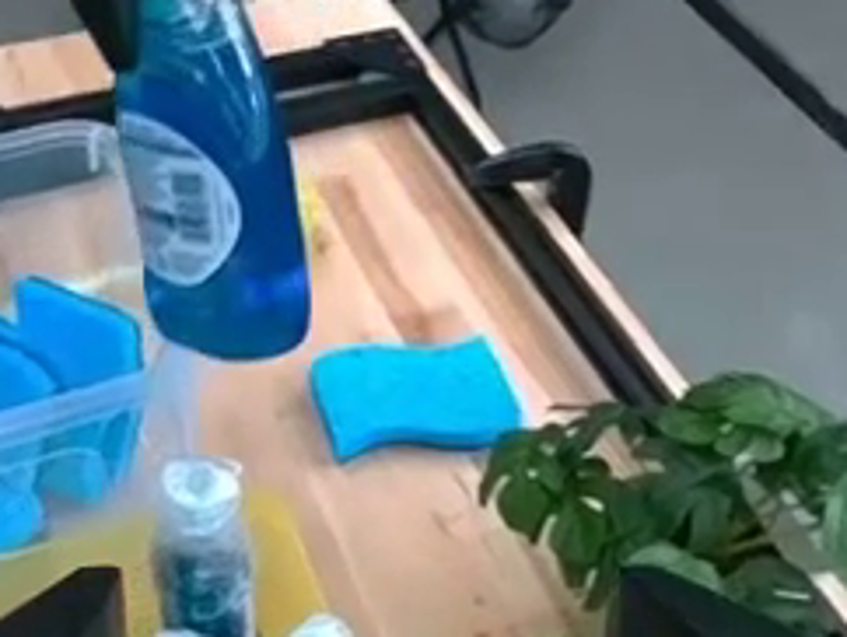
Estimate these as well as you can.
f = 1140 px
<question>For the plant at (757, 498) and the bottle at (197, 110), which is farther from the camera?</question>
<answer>The plant.</answer>
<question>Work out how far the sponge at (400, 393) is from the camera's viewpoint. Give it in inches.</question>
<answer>24.4 inches.</answer>
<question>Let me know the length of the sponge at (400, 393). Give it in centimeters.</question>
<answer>10.6 centimeters.</answer>
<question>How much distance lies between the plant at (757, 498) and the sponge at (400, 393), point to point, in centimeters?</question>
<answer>20.7 centimeters.</answer>
